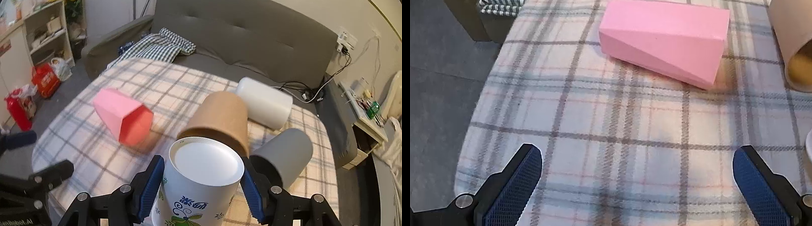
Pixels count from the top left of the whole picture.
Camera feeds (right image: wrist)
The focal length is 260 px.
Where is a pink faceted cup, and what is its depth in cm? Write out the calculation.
Location: (667, 41)
Edge pixels: (602, 17), (722, 51)
Size in pixels = sqrt((722 - 602)^2 + (51 - 17)^2) = 125 px
True size ≈ 9.3 cm
Distance = focal length * true size / size in pixels = 260 * 9.3 / 125 = 19.3 cm
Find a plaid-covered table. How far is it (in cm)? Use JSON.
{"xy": [604, 126], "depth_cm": 19.3}
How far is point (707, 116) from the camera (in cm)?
20.1
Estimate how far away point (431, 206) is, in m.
0.548
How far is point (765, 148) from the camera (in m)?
0.185
